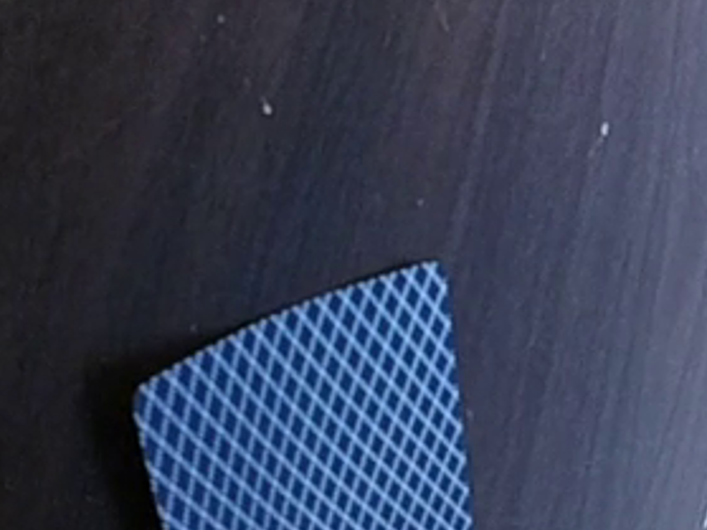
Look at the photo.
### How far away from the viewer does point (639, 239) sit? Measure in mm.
Approximately 196 mm

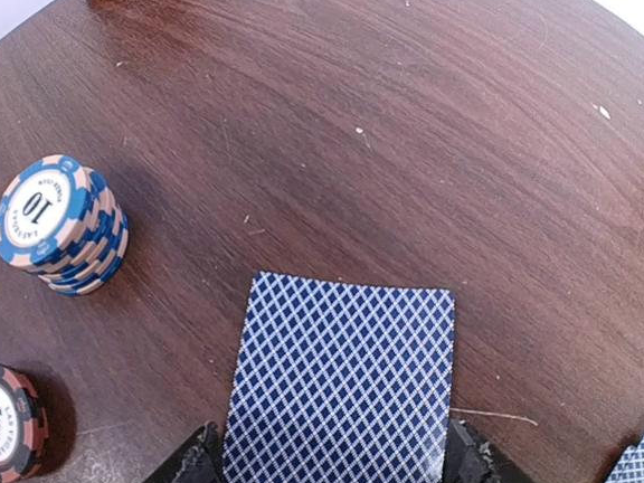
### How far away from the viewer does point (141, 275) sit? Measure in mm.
Approximately 117 mm

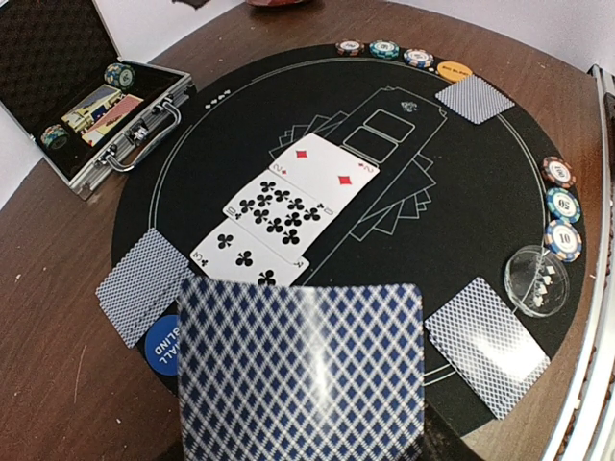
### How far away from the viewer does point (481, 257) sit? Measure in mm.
Approximately 236 mm

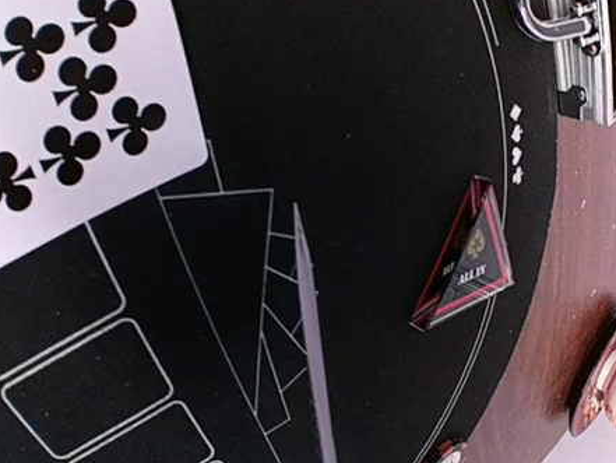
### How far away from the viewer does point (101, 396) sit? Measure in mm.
Approximately 126 mm

